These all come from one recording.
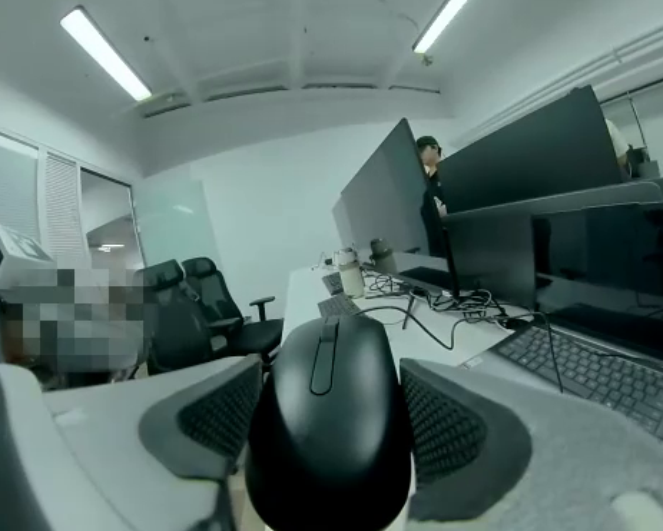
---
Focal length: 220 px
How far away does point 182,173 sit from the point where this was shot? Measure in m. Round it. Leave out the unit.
2.4
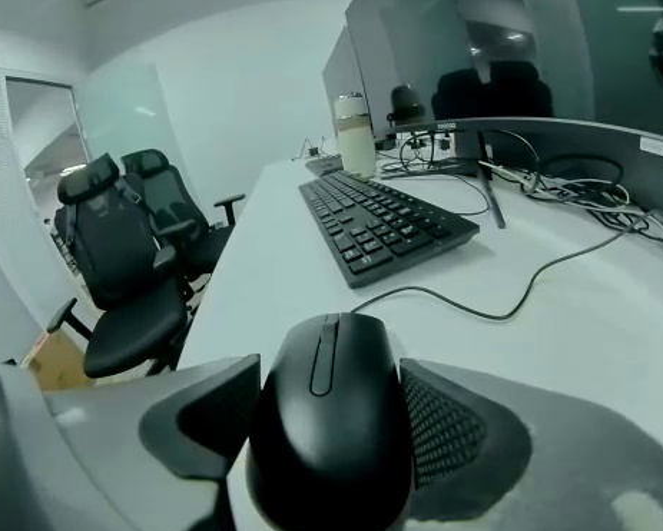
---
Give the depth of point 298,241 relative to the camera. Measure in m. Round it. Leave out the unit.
0.3
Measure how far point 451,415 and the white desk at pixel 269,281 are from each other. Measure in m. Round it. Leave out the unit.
0.2
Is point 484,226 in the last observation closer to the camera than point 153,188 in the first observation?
Yes
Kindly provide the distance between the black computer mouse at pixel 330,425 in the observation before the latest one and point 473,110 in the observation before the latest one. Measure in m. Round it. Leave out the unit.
4.1
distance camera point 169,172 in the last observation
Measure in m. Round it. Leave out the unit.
1.2
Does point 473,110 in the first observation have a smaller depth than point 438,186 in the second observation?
No
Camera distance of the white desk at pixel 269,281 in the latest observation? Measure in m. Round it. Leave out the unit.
0.2
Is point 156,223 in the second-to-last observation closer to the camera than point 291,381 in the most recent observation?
No
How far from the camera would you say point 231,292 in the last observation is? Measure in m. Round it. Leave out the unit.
0.2
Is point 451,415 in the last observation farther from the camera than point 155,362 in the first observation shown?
No
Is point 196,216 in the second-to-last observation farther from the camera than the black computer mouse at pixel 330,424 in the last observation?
Yes
